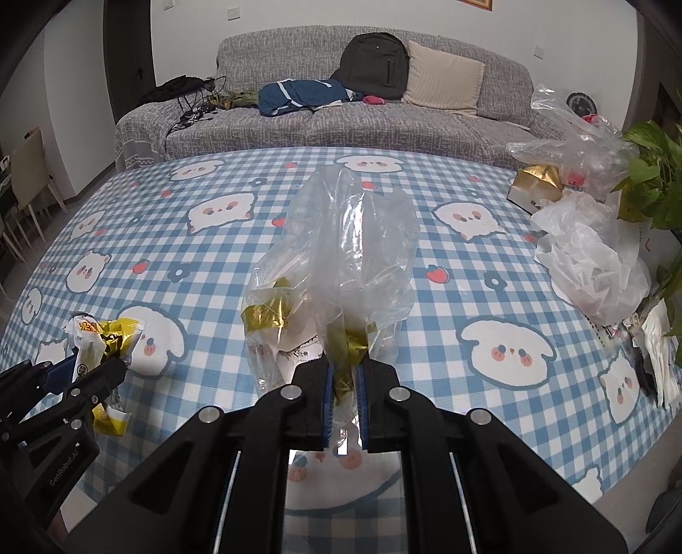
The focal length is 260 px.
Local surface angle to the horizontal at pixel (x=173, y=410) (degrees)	0
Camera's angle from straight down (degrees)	41
